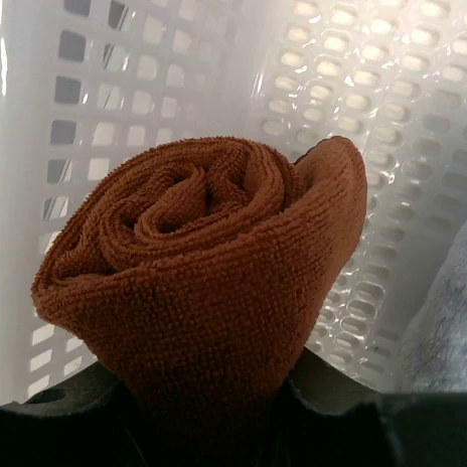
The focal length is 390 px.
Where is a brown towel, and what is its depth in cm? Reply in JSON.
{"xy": [191, 271], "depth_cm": 6.6}
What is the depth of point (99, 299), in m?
0.068
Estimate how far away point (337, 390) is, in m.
0.072
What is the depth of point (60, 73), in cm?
9.8
